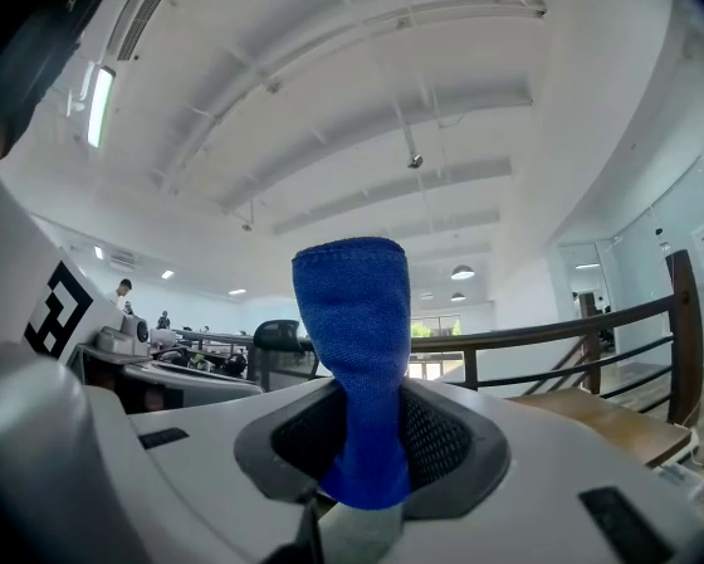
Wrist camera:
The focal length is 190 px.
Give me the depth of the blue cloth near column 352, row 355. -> approximately 0.083 m
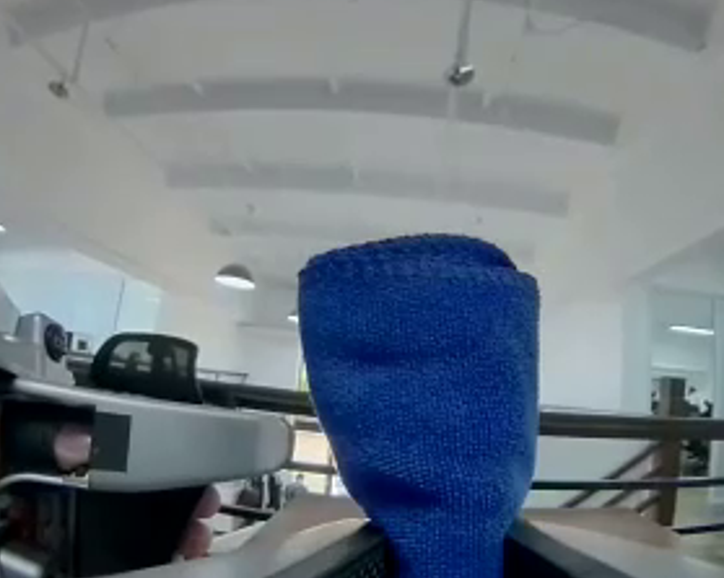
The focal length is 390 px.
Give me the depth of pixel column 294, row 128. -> approximately 4.215 m
